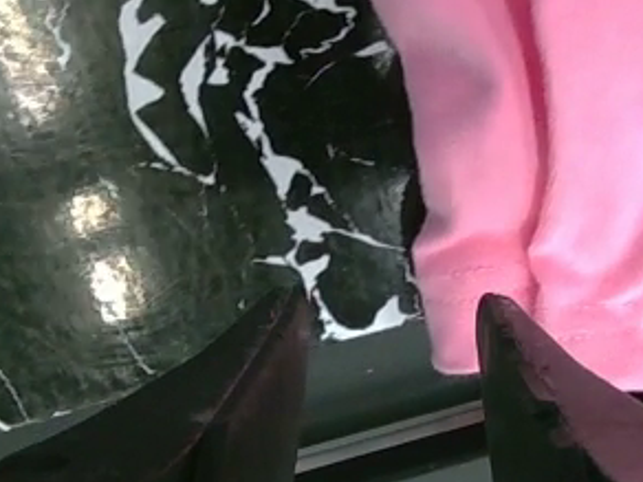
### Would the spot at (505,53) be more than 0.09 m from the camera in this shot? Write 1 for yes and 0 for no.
1

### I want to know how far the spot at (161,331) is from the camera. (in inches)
Roughly 7.5 in from the viewpoint.

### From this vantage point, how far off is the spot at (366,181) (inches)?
I'd estimate 7.1 in.

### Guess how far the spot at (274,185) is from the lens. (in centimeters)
Somewhere near 17.9 cm.

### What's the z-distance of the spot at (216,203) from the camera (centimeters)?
17.9 cm, roughly.

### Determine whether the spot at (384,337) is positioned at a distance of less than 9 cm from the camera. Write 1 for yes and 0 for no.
0

